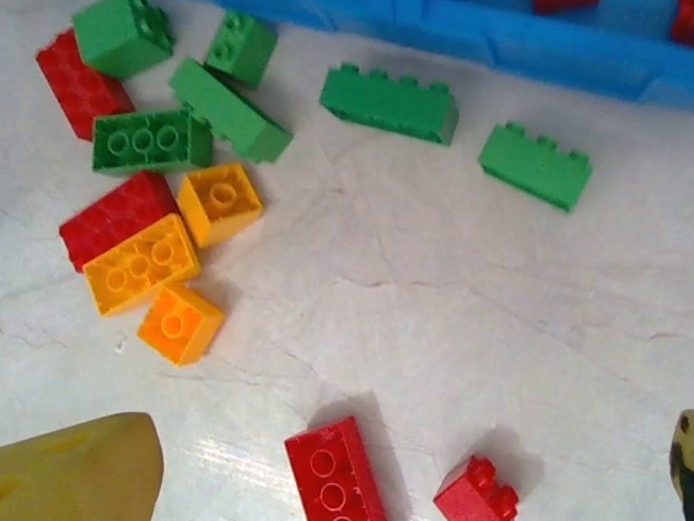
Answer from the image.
If this photo were mirrored by mistake, on which side of the long red brick at pixel <337, 492> would the small red brick at pixel <476, 505> appear, right or left? Format: JSON
Answer: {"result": "left"}
A tight bounding box around the small red brick at pixel <476, 505> must grow to also include the long red brick at pixel <337, 492>. Which side edge has to be pushed outward, the right or left one? Format: JSON
Answer: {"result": "left"}
